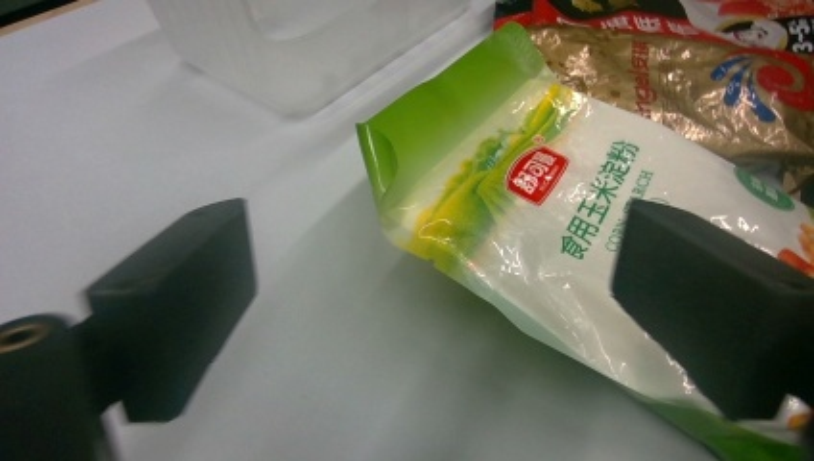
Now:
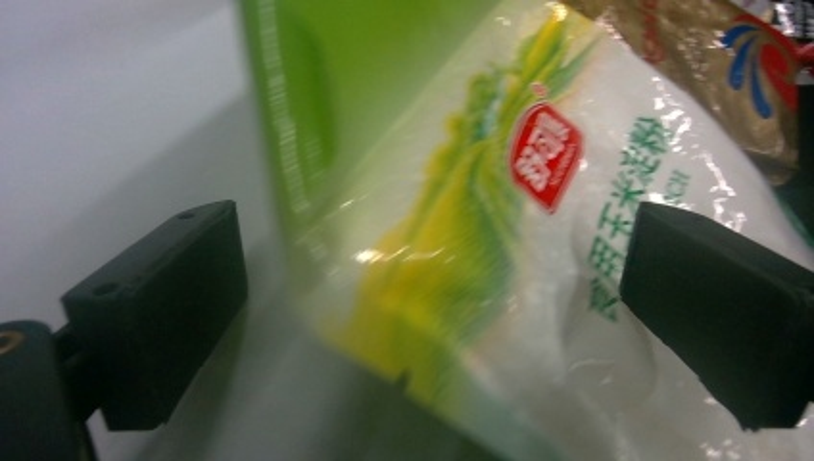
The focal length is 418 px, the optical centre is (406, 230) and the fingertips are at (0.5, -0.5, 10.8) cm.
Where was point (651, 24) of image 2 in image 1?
[643, 78]
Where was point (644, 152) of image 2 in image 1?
[617, 163]
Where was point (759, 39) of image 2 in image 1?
[754, 64]
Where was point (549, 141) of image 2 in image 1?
[539, 166]
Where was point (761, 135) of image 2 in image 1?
[763, 134]
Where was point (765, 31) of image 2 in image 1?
[761, 57]
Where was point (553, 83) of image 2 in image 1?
[549, 134]
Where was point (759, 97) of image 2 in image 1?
[757, 106]
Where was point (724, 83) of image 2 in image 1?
[718, 104]
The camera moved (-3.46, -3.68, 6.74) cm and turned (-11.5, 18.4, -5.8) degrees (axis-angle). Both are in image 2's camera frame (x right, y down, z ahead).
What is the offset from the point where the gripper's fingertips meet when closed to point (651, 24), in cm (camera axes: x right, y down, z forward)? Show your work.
Same point in image 1: (643, 78)
Lens distortion: small
Corrected for the turn = (643, 78) rotated by (11.5, -18.4, 5.8) degrees = (518, 19)
Shift in x = 518 − 651 = -133 px
Pixels from centre = 518 − 406 = 112 px
Depth = (focal length × move right − pixels from centre × move ahead) ÷ shift = (418 × (-3.46) − 112 × 6.74) ÷ (-133) = (-1446.28 − 754.88) ÷ (-133) = -2201.16 ÷ (-133) = 16.6 cm
Right of the camera ≈ 9.9 cm
Down from the camera ≈ -8.4 cm
From the fingertips = (right, down, depth) − fingertips = (9.9, -8.4, 16.6) − (0.5, -0.5, 10.8) = (9.4, -7.9, 5.8) cm
If I closed now, would that point be between the fingertips? no
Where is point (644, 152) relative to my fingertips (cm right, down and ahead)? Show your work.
Same point in image 1: (617, 163)
Lens distortion: small
Corrected for the turn = (617, 163) rotated by (11.5, -18.4, 5.8) degrees = (482, 99)
Shift in x = 482 − 644 = -162 px
Pixels from centre = 482 − 406 = 76 px
Depth = (focal length × move right − pixels from centre × move ahead) ÷ shift = (418 × (-3.46) − 76 × 6.74) ÷ (-162) = (-1446.28 − 512.24) ÷ (-162) = -1958.52 ÷ (-162) = 12.1 cm
Right of the camera = (x − centre x) × depth ÷ focal length = (644 − 406) × 12.1 ÷ 418 = 6.9 cm
Down from the camera = (y − centre y) × depth ÷ focal length = (152 − 230) × 12.1 ÷ 418 = -2.3 cm
From the fingertips = (right, down, depth) − fingertips = (6.9, -2.3, 12.1) − (0.5, -0.5, 10.8) = (6.4, -1.8, 1.3) cm
If I closed now, would that point be between the fingertips? no
